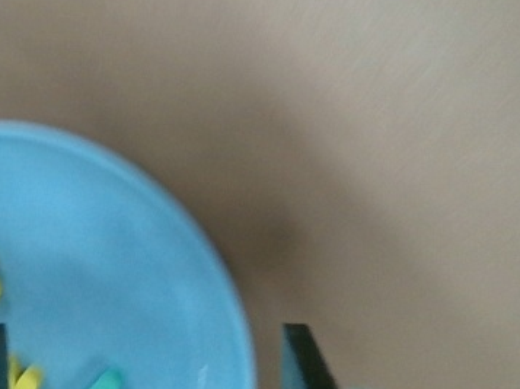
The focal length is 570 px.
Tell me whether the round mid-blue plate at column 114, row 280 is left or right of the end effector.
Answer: left
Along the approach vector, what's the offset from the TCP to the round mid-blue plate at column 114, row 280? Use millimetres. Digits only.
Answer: 71
